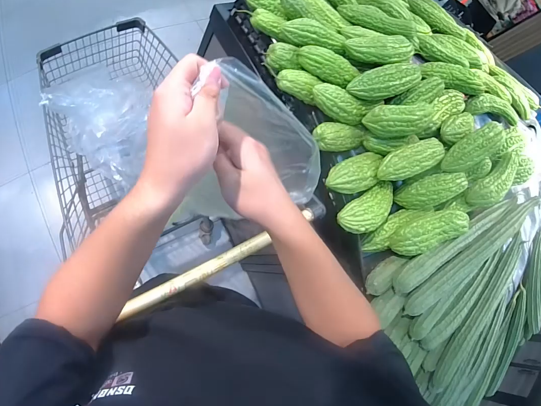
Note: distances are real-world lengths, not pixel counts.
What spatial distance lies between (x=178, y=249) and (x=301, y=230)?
43.12 inches

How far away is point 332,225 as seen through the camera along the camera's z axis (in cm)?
77.4

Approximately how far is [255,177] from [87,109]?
62.4 centimetres

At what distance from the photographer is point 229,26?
73.7 centimetres

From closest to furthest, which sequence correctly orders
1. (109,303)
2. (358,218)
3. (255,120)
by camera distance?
1. (109,303)
2. (255,120)
3. (358,218)

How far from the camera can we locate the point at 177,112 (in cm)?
23.4

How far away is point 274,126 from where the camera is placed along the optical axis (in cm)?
33.3

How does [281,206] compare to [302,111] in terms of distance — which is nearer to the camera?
[281,206]

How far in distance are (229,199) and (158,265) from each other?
3.598ft

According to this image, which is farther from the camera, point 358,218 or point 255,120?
point 358,218

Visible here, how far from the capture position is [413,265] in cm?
62.1

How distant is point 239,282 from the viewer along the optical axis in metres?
1.412

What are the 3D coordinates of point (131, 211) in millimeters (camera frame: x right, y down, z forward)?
(-118, 6, 245)

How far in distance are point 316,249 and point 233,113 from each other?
18.7 centimetres

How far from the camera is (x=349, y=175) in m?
0.610

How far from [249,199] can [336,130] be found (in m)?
0.378

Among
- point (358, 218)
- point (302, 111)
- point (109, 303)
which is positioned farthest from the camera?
point (302, 111)

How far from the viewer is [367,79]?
0.610 meters

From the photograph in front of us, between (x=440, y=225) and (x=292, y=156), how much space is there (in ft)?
1.508

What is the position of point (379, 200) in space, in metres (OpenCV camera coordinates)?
(0.236, -0.008, 0.644)

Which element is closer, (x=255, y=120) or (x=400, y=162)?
(x=255, y=120)

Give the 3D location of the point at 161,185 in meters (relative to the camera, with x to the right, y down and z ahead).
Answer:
(-0.088, -0.015, 0.244)

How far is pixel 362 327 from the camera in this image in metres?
0.346
